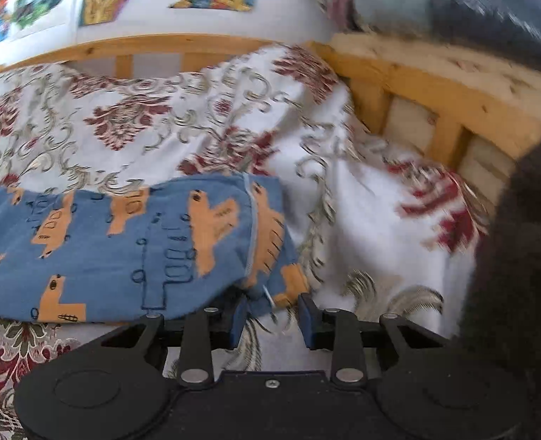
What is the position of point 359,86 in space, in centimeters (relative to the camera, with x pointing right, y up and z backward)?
(17.5, 26.7, -45.6)

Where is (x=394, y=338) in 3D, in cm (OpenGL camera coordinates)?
(3.6, -3.4, -6.6)

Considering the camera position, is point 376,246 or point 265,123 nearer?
point 376,246

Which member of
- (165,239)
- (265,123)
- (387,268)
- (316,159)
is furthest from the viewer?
(265,123)

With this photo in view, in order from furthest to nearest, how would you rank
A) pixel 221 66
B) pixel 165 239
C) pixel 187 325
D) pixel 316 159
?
1. pixel 221 66
2. pixel 316 159
3. pixel 165 239
4. pixel 187 325

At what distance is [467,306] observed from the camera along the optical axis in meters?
0.096

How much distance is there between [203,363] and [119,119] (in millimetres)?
442

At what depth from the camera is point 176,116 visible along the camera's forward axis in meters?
0.372

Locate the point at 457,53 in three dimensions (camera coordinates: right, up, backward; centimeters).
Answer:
(26.4, 24.5, -25.0)

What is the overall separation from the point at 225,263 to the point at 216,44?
0.620 meters

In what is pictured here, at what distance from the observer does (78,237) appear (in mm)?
198

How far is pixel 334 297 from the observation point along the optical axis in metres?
0.162

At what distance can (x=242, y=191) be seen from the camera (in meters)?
0.234

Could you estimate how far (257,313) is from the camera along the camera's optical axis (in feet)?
0.552

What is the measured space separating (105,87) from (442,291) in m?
0.686

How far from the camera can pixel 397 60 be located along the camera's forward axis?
14.48 inches

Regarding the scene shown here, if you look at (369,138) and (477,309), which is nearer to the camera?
(477,309)

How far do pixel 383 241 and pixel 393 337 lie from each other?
0.091 metres

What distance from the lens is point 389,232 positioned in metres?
0.150

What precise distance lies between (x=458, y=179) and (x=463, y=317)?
0.371 ft

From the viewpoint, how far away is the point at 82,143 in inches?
13.15

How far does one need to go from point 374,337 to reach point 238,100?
404mm

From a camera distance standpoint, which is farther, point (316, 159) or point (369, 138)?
point (369, 138)
